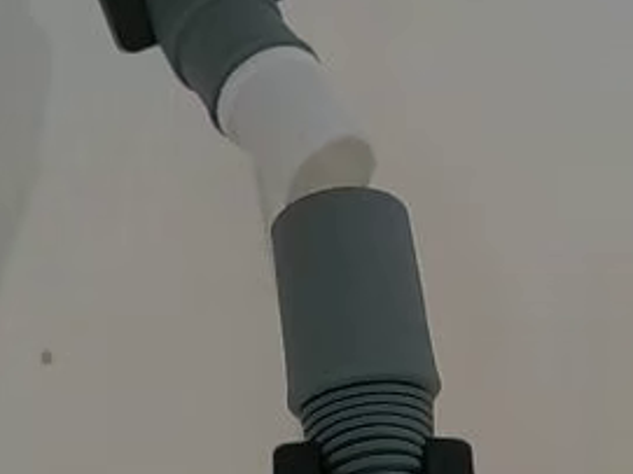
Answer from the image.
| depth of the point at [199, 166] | 16.5 in |
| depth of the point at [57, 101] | 14.4 in |
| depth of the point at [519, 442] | 14.7 in |
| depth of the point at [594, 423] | 14.7 in |
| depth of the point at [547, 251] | 15.2 in |
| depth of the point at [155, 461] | 15.1 in |
